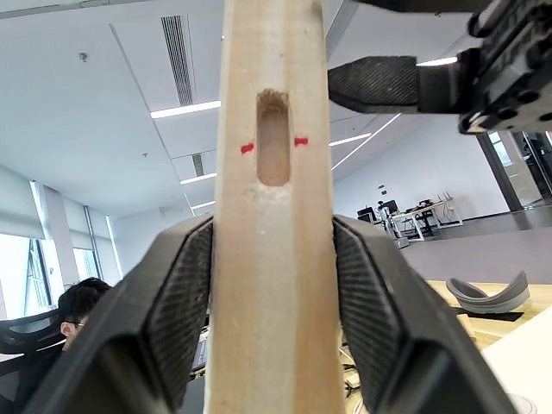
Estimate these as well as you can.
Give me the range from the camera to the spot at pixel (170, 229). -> 3.0 inches
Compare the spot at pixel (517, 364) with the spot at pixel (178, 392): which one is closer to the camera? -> the spot at pixel (178, 392)
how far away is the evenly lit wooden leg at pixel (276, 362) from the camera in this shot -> 2.9 inches
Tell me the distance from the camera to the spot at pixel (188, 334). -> 2.7 inches
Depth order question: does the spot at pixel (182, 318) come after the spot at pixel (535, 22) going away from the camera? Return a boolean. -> false
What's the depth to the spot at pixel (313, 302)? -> 3.0 inches
